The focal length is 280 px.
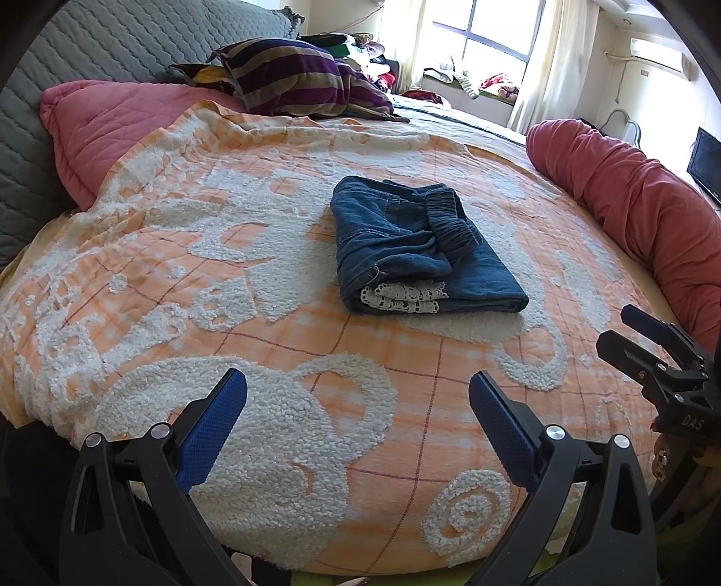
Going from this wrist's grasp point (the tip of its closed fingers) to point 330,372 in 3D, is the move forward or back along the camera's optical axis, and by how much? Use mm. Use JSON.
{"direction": "forward", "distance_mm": 53}

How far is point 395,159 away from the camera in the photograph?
1.643 ft

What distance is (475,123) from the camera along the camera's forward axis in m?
1.111

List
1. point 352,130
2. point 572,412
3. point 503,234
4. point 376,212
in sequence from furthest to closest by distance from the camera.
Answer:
point 352,130 > point 503,234 > point 376,212 > point 572,412

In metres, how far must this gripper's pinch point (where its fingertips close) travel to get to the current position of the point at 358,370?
0.059

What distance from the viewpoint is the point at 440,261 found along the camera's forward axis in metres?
0.218

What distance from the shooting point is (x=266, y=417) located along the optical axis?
6.01 inches

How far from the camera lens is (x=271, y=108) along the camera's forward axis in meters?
0.524

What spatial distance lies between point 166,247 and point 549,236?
1.925ft

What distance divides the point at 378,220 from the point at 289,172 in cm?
23.1

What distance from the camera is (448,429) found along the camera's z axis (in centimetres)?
16.2

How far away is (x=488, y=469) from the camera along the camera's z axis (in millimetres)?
142

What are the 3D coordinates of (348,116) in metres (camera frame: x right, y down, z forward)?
(-0.030, -0.554, 0.718)

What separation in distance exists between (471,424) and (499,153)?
0.914 meters

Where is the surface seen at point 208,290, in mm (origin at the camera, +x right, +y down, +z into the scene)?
(-131, -7, 218)

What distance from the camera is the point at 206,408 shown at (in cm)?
7.8

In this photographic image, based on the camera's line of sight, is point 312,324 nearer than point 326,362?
No

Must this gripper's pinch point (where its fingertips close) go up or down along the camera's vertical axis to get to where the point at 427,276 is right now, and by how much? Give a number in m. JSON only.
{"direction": "up", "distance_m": 0.051}

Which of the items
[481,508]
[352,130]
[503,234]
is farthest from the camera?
[352,130]

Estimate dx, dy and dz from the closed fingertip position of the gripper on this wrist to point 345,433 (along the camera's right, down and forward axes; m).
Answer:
(-0.007, 0.048, 0.024)

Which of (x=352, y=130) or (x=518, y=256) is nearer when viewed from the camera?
(x=518, y=256)

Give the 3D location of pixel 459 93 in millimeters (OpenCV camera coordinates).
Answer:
(999, -2010, 2040)

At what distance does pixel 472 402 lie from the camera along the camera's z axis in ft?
0.349

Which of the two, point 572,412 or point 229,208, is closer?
point 572,412

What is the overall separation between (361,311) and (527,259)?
0.894 ft

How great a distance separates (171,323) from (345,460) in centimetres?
16.6

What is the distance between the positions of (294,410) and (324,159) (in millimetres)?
438
